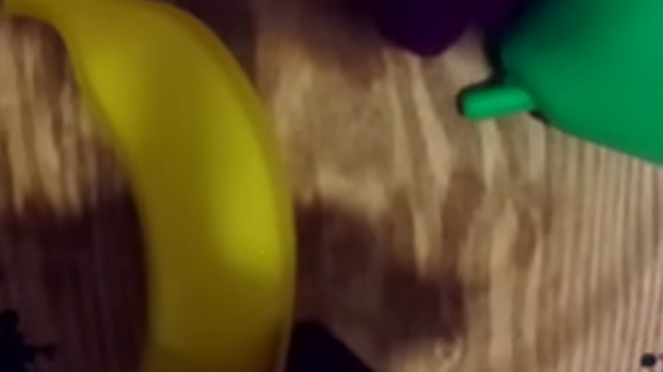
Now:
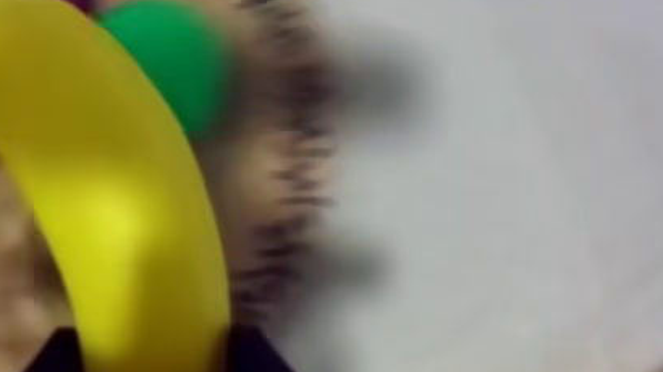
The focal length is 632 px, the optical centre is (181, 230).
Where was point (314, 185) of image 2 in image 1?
out of view
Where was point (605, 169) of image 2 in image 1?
out of view
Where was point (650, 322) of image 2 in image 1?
out of view
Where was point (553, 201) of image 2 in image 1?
out of view
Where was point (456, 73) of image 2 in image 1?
out of view
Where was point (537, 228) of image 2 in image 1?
out of view
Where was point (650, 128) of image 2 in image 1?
out of view
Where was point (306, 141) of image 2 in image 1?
out of view
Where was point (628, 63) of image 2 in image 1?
out of view
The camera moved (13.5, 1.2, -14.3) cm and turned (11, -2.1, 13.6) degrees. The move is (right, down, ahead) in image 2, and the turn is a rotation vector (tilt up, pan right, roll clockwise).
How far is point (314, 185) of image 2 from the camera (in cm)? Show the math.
Match in image 1: out of view, so can't triangulate
Depth: about 28.3 cm
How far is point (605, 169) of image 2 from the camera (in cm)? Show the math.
Match in image 1: out of view, so can't triangulate
Depth: about 29.1 cm
